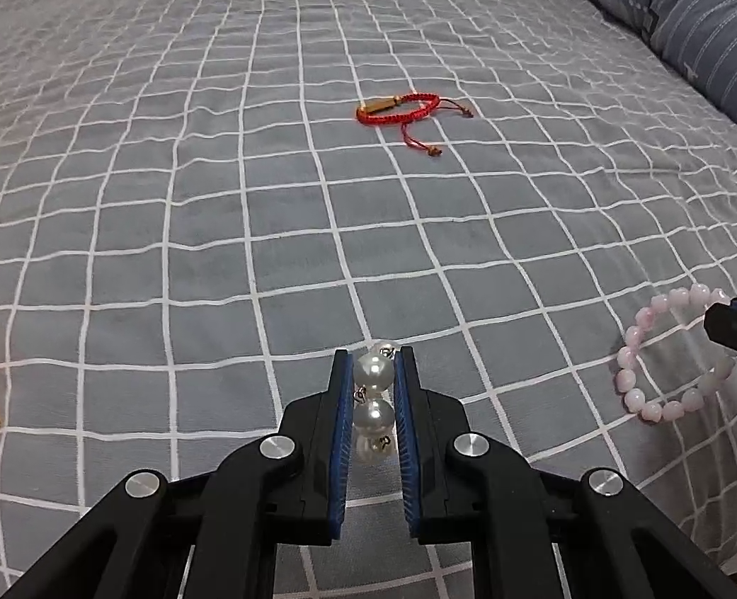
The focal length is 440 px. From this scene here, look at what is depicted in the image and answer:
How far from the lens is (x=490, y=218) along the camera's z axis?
0.855ft

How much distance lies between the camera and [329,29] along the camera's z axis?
43.6cm

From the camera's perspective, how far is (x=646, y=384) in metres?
0.202

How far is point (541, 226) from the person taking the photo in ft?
0.861

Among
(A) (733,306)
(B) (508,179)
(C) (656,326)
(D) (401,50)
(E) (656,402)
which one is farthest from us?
(D) (401,50)

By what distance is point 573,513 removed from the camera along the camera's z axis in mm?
65

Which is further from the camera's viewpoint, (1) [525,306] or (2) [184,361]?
(1) [525,306]

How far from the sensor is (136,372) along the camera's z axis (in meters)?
0.185

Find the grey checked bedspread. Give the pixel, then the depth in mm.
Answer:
(233, 194), 250 mm

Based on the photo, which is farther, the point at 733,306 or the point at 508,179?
the point at 508,179

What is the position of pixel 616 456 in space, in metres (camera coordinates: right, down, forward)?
(0.118, 0.078, 0.176)

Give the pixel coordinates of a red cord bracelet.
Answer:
(400, 112)

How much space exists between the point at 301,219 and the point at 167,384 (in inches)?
4.66

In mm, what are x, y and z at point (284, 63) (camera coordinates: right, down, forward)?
(-82, -225, 368)

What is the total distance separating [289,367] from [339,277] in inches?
2.20

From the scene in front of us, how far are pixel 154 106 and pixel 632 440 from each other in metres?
0.406

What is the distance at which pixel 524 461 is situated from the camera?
0.072 m

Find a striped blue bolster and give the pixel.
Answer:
[722, 24]

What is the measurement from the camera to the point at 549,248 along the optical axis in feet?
0.826

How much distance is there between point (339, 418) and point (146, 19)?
2.047 feet
